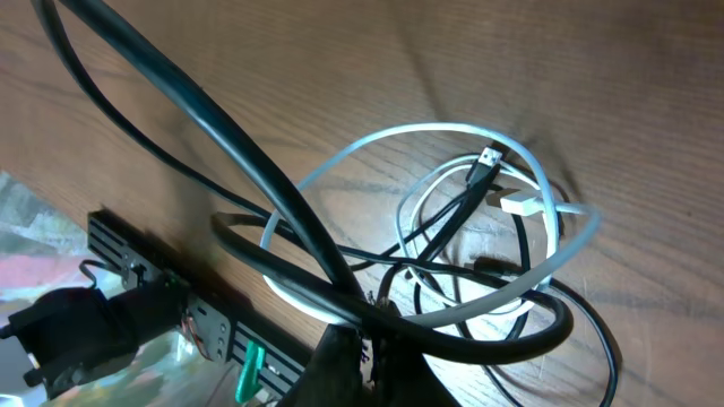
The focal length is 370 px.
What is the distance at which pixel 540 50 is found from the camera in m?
0.233

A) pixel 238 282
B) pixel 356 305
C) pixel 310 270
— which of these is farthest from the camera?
pixel 238 282

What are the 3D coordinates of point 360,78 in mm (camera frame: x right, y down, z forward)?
(1, -100, 297)

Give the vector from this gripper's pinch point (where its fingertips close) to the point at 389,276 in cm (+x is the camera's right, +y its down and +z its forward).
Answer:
(2.7, 3.0, 22.2)

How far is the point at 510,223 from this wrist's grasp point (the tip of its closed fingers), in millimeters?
200

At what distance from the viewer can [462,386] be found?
12.03 inches

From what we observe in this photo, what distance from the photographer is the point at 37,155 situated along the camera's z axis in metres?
0.607

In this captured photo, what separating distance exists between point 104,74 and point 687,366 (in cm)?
64.3

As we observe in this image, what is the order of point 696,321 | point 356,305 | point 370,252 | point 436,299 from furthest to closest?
point 370,252 → point 436,299 → point 696,321 → point 356,305

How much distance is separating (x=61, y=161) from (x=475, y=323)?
2.119ft

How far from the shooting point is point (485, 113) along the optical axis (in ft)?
0.840

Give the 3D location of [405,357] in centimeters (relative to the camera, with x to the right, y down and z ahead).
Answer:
(0.8, 2.7, 6.4)

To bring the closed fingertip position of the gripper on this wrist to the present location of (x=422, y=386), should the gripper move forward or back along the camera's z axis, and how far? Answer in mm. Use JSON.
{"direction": "back", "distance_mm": 39}

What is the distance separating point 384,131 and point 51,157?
1.942 ft

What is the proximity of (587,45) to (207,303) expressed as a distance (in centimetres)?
41.9

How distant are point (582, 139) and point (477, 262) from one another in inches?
4.37

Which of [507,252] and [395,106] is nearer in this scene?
[507,252]

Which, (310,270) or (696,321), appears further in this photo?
(310,270)

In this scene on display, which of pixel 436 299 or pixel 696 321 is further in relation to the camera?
pixel 436 299

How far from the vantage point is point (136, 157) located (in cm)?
47.0

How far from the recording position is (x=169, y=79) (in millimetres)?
78

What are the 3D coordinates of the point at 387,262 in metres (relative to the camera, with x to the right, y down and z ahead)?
(0.025, 0.053, 0.316)

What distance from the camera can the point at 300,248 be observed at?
36.2 cm

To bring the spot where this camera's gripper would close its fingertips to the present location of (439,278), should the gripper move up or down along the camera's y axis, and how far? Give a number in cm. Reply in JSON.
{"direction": "down", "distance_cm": 2.7}

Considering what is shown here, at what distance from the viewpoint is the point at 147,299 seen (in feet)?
1.335

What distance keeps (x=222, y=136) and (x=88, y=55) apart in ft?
1.786

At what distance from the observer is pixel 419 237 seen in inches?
11.77
